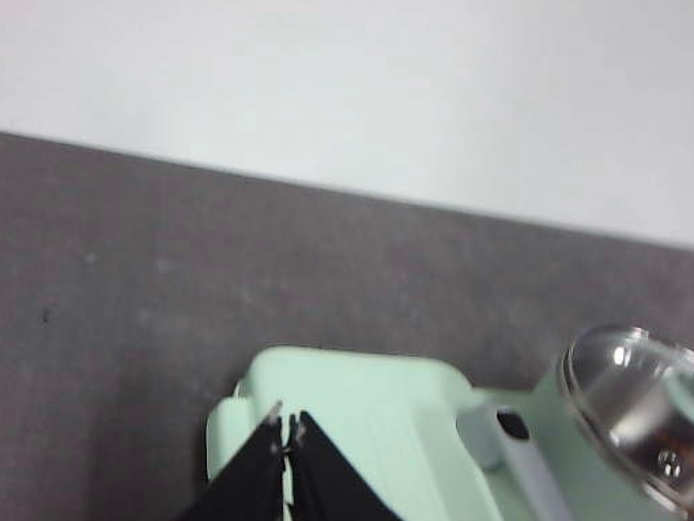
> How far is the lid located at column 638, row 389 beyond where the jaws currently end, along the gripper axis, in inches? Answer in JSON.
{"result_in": 11.4}
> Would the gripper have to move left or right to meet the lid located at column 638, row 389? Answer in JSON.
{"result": "right"}
